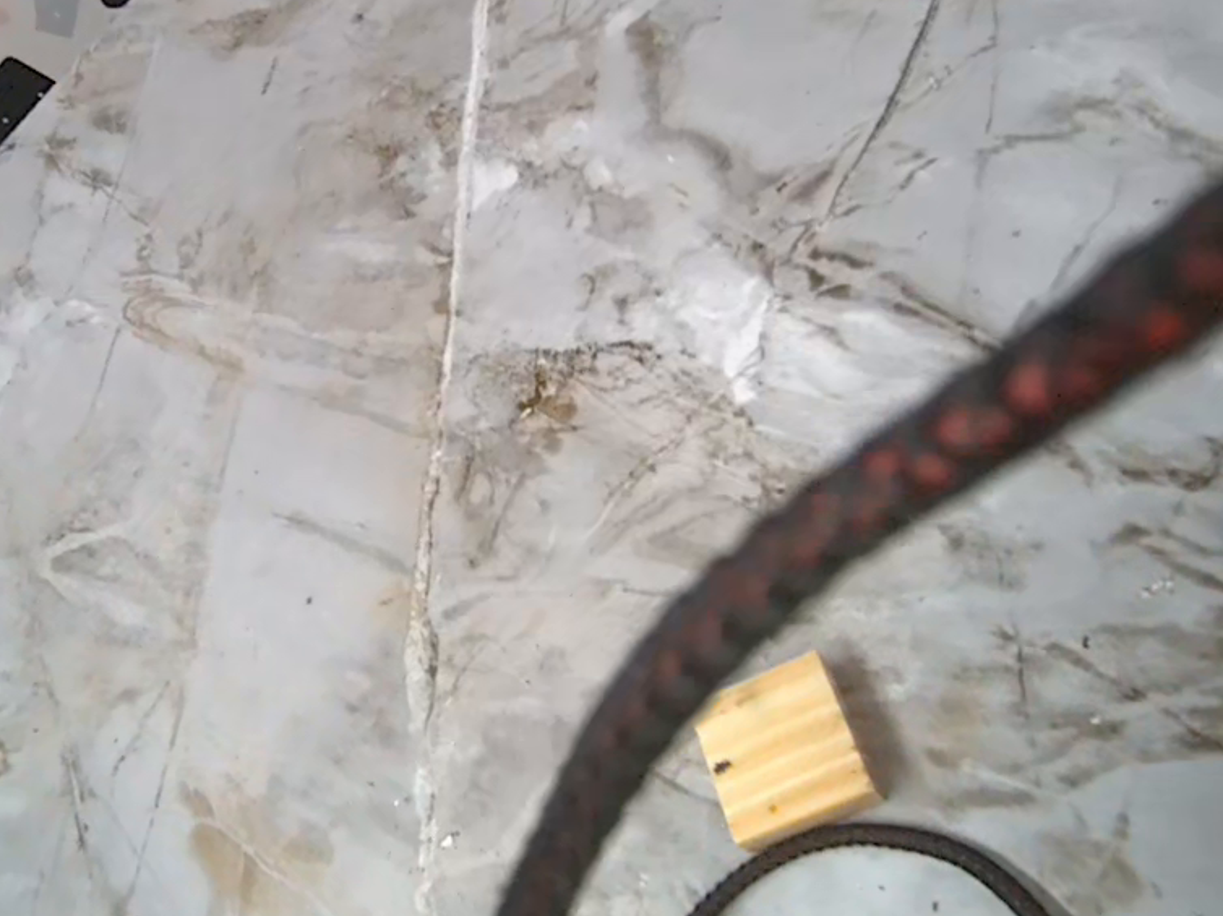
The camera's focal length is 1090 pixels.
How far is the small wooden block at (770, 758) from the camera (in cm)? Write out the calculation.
Real size ≈ 2.9 cm
Opposite edges: (714, 782), (848, 726)
Apparent size = √((848 - 714)² + (782 - 726)²) = 145 px
Depth = focal length × real size / apparent size = 1090 × 2.9 / 145 = 21.8 cm
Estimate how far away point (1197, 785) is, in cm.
20.2
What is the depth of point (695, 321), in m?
0.293
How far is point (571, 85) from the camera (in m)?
0.349
